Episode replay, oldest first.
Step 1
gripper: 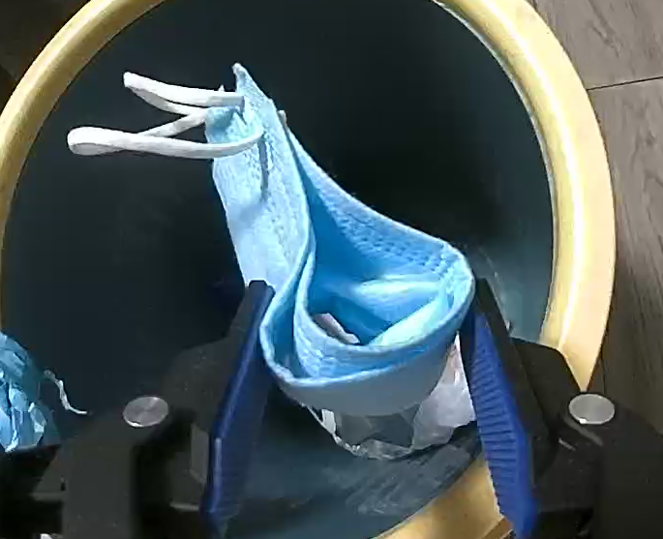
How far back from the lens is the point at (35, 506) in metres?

0.074 m

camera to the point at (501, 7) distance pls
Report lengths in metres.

0.169 m

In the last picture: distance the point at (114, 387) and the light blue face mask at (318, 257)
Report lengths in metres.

0.206 m

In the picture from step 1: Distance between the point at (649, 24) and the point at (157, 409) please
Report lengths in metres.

0.483 m

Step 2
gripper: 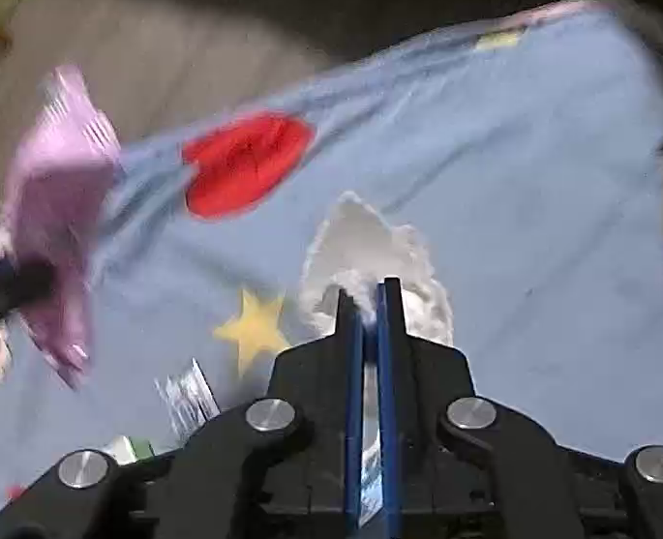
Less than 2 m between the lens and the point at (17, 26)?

Yes

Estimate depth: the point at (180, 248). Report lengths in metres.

0.358 m

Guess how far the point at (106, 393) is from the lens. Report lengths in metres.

0.357 m

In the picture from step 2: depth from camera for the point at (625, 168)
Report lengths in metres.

0.236 m

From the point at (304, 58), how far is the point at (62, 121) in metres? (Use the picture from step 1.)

0.119 m

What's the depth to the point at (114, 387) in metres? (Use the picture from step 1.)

0.282 m

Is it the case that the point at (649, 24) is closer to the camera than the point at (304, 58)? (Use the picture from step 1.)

No

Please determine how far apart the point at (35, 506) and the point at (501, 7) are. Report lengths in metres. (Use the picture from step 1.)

0.179 m

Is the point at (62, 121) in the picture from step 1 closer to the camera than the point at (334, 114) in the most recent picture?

Yes

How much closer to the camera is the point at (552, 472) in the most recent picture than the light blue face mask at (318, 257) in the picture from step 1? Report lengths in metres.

0.047 m

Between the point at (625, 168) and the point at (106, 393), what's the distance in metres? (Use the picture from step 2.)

0.322 m

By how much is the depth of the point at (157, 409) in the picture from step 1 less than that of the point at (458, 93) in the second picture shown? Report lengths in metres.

0.206 m

